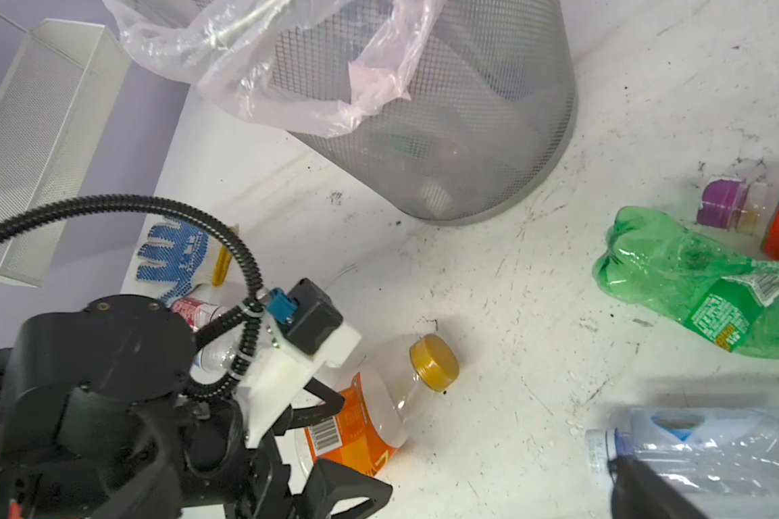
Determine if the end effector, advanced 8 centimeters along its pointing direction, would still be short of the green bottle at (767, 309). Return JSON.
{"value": true}
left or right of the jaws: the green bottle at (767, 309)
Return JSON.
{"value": "right"}
